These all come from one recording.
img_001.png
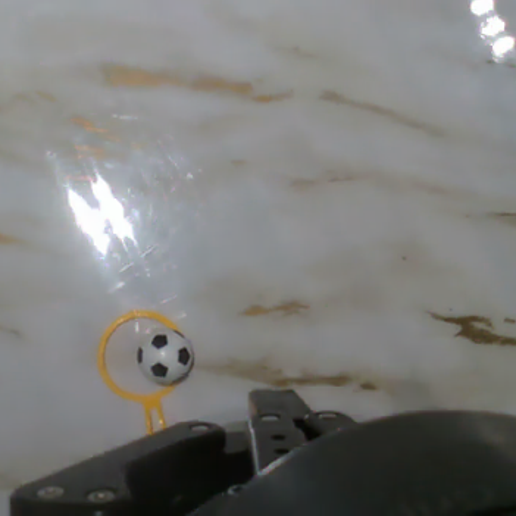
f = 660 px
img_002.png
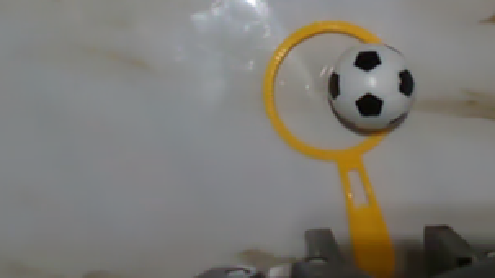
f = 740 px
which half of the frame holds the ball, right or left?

Right.

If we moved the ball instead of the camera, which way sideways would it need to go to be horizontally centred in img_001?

Right.

